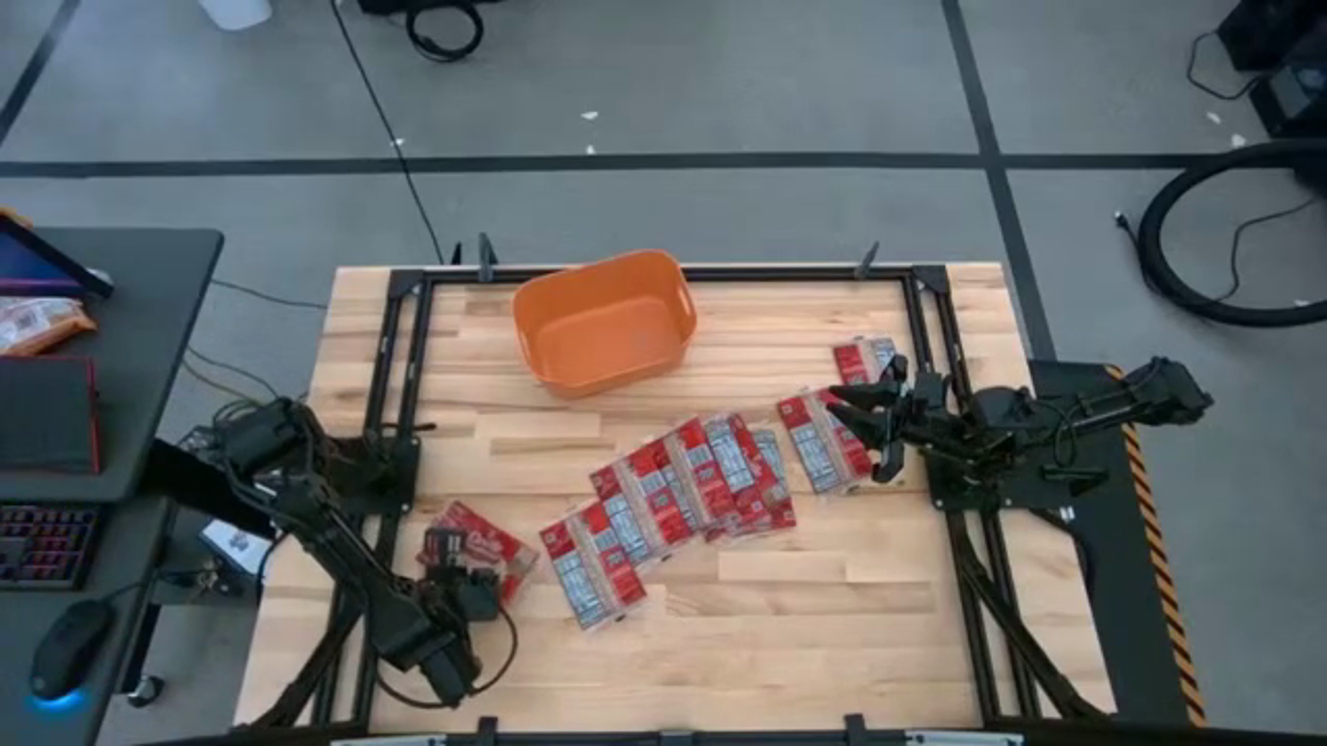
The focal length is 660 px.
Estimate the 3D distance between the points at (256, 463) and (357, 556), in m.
0.136
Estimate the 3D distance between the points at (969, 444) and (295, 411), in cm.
77.9
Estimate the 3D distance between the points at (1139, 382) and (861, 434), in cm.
36.1
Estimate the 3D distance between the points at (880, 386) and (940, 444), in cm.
10.4
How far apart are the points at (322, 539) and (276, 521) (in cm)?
4.5
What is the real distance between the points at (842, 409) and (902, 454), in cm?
9.5
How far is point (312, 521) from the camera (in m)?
0.640
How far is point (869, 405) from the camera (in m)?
0.891
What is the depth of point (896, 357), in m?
0.886
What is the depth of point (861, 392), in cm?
87.2
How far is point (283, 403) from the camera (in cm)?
67.3
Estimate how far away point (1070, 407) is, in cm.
85.2
